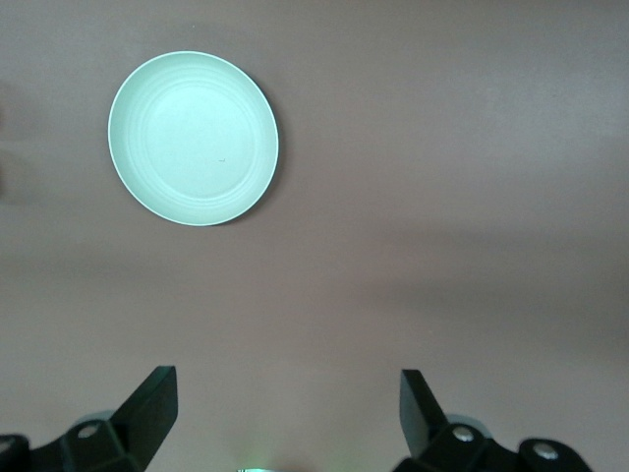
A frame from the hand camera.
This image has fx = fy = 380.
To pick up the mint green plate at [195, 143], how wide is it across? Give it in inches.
8.9

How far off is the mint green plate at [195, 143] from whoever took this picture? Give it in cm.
52.5

